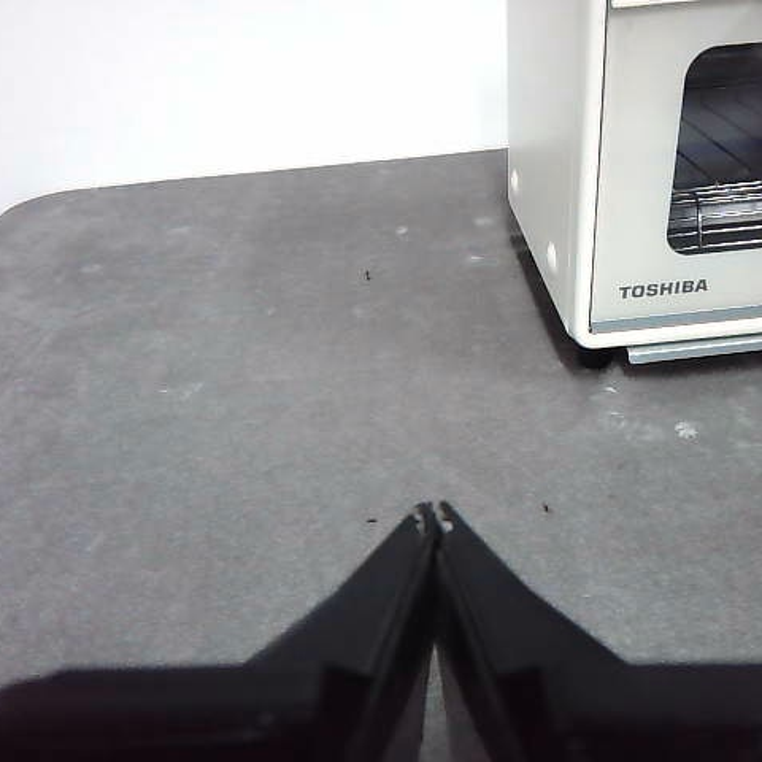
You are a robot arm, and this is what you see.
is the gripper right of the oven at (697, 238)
no
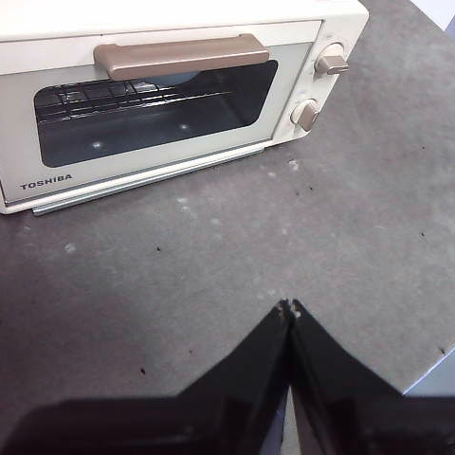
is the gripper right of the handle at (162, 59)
yes
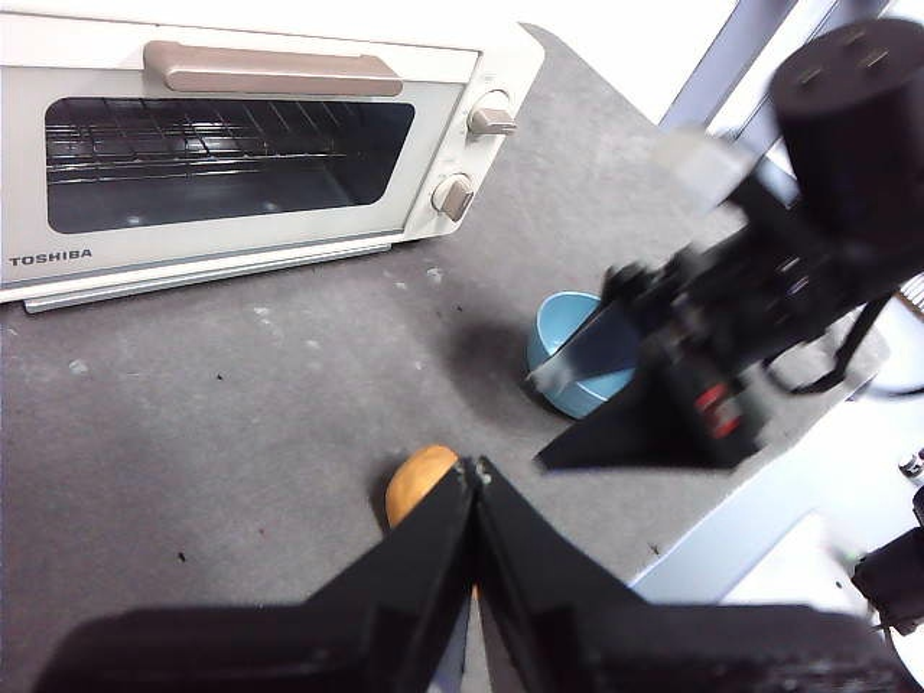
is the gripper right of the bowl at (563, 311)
no
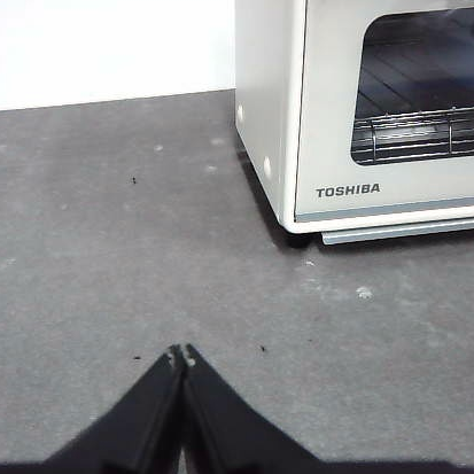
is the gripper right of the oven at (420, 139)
no
